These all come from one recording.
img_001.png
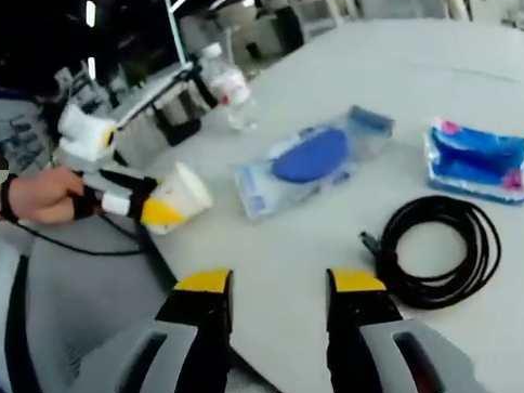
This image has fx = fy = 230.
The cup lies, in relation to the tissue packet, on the left side of it in the image.
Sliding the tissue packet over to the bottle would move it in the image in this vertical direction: up.
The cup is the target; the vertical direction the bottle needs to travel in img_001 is down.
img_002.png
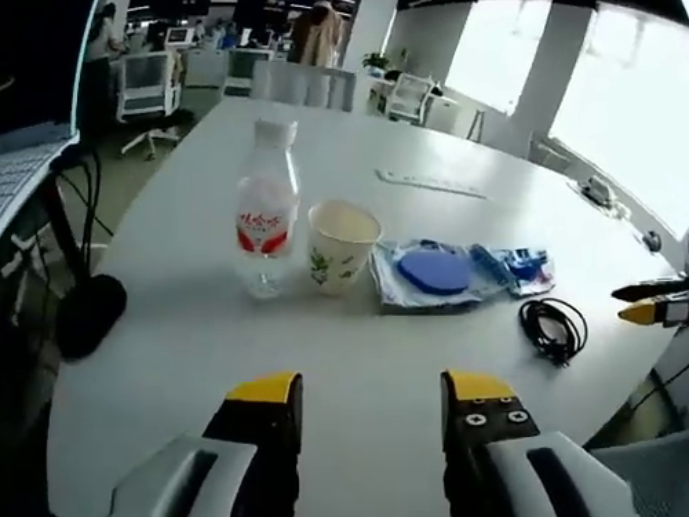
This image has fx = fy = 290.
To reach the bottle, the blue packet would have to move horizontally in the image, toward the left.
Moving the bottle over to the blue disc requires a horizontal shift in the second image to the right.
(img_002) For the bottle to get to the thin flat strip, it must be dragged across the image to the right.
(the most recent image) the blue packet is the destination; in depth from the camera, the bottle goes farther
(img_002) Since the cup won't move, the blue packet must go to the left in the image to meet it.
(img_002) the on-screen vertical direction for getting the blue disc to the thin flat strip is up
